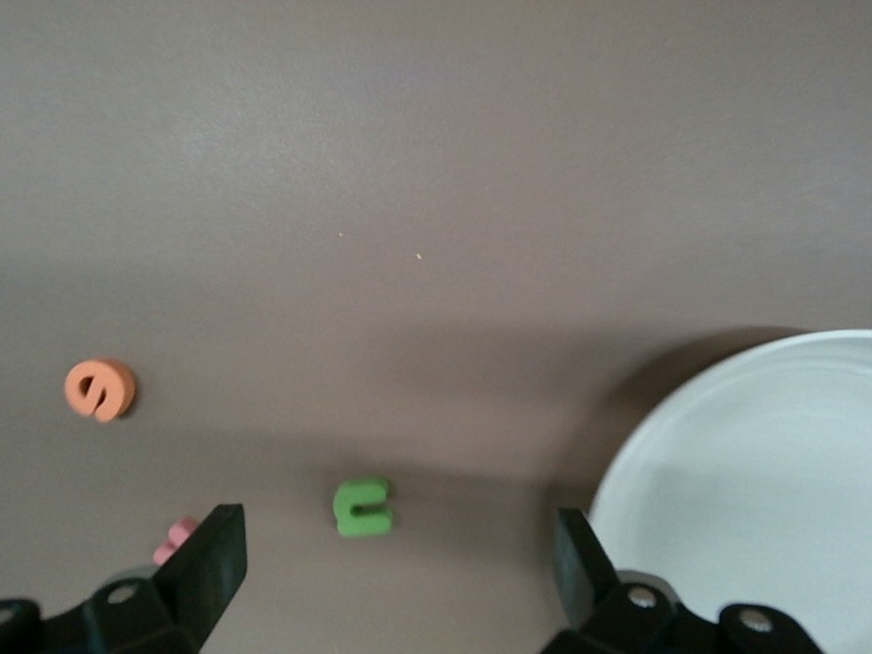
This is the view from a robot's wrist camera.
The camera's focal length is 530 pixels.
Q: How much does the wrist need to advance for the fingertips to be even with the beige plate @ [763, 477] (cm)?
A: 6.0
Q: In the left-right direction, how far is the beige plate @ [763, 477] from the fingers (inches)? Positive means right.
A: +6.0
